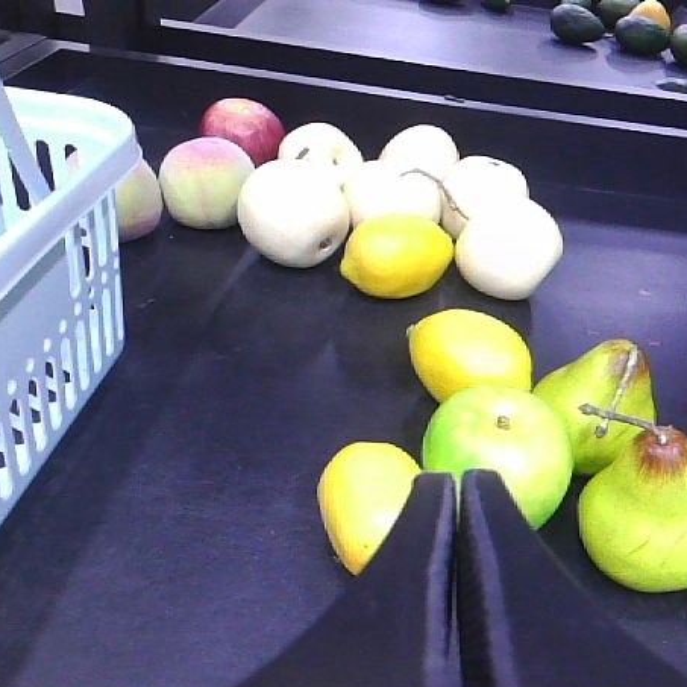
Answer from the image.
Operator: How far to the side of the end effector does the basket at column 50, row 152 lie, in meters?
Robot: I'd say 0.229 m to the left.
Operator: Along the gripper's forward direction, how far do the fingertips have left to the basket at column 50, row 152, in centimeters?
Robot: The basket at column 50, row 152: 34.9 cm.
